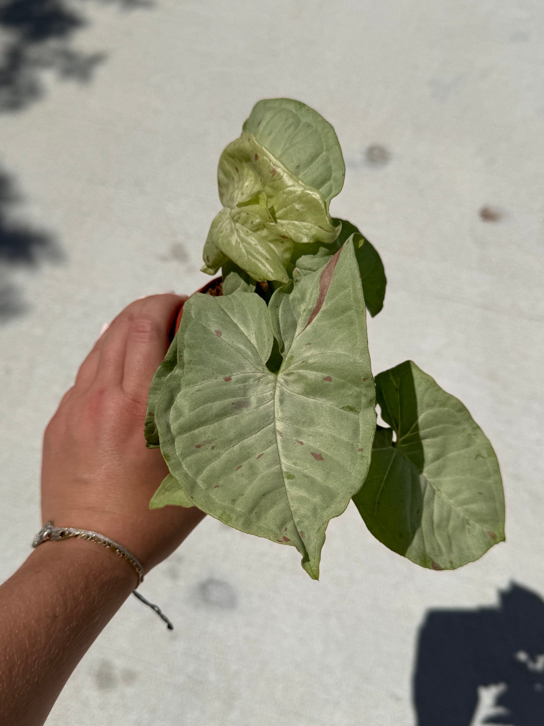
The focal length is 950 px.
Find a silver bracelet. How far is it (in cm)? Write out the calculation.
Location: (106, 542)
Edges: (48, 522), (172, 625)
Span in pixels = √((172 - 48)² + (625 - 522)²) = 161 px
Actual span ≈ 7.2 cm
Distance = focal length · actual span / span in pixels = 950 · 7.2 / 161 = 42.5 cm
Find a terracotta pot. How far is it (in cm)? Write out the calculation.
Location: (207, 290)
Edges: (170, 338), (222, 277)
Span in pixels = √((222 - 170)² + (338 - 277)²) = 80 px
Actual span ≈ 3.9 cm
Distance = focal length · actual span / span in pixels = 950 · 3.9 / 80 = 46.3 cm
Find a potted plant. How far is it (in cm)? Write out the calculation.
Location: (308, 375)
Edges: (225, 149), (428, 567)
Span in pixels = √((428 - 225)² + (567 - 149)²) = 465 px
Actual span ≈ 17.3 cm
Distance = focal length · actual span / span in pixels = 950 · 17.3 / 465 = 35.3 cm
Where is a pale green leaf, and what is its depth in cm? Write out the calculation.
Location: (271, 415)
Edges: (257, 534), (344, 247)
Span in pixels = √((344 - 257)² + (534 - 247)²) = 300 px
Actual span ≈ 10.5 cm
Distance = focal length · actual span / span in pixels = 950 · 10.5 / 300 = 33.2 cm
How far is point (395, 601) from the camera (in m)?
0.595
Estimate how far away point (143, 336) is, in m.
0.457
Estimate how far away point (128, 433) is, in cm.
44.9
